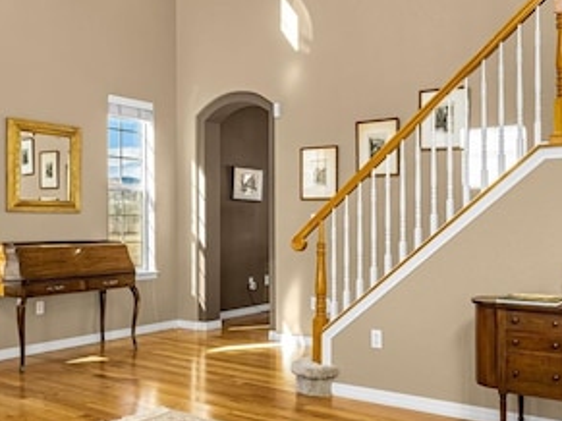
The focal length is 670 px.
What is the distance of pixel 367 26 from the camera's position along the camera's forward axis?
635 centimetres

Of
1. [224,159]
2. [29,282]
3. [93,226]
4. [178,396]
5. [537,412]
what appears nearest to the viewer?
[537,412]

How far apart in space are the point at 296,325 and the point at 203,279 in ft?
4.64

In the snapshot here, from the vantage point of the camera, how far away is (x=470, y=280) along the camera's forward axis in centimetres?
411

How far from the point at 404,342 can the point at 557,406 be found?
39.5 inches

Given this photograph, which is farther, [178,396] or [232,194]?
[232,194]

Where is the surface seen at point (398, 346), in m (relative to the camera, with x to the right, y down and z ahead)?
(0.78, 0.90, 4.42)

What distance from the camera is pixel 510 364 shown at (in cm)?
351

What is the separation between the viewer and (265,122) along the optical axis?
915cm

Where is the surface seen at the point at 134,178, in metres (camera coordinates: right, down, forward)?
(-1.59, -0.35, 7.40)

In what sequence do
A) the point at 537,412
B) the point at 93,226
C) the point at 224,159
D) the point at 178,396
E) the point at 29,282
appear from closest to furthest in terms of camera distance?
the point at 537,412, the point at 178,396, the point at 29,282, the point at 93,226, the point at 224,159

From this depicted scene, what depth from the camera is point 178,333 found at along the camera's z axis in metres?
7.37

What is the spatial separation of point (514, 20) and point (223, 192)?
202 inches

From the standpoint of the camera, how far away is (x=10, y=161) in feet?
19.9

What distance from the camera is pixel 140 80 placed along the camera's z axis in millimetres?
7390

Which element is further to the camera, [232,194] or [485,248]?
[232,194]

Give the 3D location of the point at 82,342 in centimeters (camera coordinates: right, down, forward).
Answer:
(-193, 129, 666)

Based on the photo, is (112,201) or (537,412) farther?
(112,201)

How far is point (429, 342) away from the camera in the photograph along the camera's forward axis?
428 centimetres

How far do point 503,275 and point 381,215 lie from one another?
2033 mm

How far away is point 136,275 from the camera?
712 cm

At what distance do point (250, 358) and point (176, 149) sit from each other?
2.85m

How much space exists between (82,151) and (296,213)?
2.20 metres
